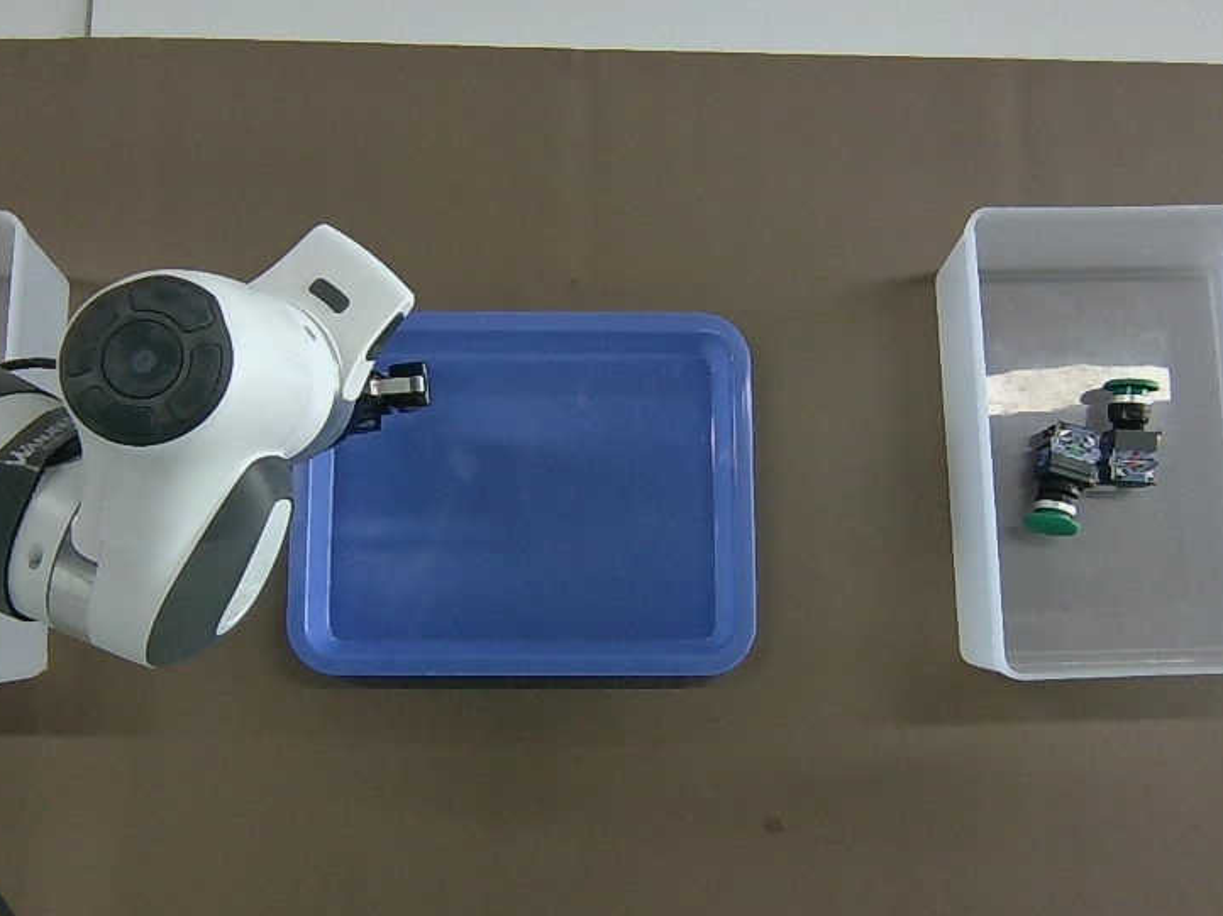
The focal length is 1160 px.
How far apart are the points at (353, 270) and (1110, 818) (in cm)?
66.9
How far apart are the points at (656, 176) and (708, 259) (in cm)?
8.2
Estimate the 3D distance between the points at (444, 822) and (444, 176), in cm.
49.7
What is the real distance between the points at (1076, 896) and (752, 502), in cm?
37.3
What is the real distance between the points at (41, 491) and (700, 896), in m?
0.56
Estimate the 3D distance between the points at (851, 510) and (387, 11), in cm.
54.3
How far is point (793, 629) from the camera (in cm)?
86.5
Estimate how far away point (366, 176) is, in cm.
91.7
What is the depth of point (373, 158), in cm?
92.0
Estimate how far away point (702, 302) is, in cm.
89.8
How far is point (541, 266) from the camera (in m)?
0.90
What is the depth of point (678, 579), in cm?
87.3
